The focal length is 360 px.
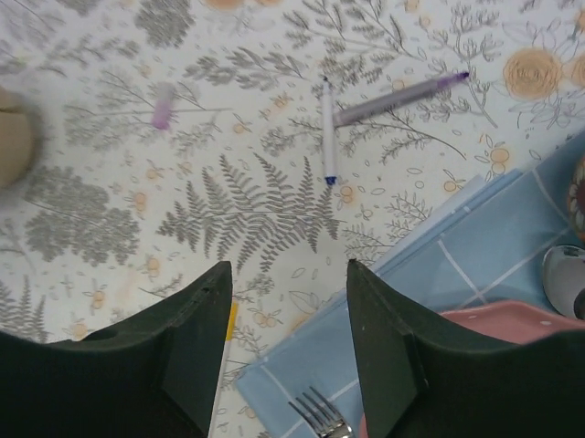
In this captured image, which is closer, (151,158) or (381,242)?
(381,242)

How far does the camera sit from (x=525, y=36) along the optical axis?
268mm

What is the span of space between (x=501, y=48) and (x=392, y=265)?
0.185 metres

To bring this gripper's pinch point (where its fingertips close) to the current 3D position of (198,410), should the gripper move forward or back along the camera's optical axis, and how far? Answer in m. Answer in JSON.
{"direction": "back", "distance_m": 0.059}

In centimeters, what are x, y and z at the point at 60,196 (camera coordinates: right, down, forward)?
(-21.8, -2.5, 33.4)

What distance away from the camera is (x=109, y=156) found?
32.6 cm

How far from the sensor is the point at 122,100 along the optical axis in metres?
0.327

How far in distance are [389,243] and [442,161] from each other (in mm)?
74

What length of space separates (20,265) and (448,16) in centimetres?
43.6

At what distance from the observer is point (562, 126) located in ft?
0.853

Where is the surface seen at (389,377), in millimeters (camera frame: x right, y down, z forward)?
(21, 33, 76)

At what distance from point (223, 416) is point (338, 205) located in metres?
0.198

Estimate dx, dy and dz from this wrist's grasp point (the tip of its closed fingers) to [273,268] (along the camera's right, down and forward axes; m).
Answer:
(-0.014, 0.018, 0.145)

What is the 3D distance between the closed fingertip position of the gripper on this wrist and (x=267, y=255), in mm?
148

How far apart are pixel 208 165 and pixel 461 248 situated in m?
0.212

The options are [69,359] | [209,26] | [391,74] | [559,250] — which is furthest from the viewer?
[209,26]

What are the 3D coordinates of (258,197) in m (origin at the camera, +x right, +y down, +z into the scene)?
(-0.029, -0.021, 0.299)

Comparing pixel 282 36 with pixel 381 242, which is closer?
pixel 381 242

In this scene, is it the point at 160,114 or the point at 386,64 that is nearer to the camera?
the point at 386,64

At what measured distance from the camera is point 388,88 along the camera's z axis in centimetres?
28.5

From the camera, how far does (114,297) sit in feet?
1.045

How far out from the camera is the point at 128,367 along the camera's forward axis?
52 millimetres

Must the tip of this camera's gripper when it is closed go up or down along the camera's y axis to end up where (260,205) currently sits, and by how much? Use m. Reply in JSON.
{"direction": "up", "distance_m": 0.033}

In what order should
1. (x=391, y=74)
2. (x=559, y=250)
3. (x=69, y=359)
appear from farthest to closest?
(x=391, y=74)
(x=559, y=250)
(x=69, y=359)

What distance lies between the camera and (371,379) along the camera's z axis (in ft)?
0.311

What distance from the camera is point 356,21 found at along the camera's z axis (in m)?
0.292

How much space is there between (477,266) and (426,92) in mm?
137
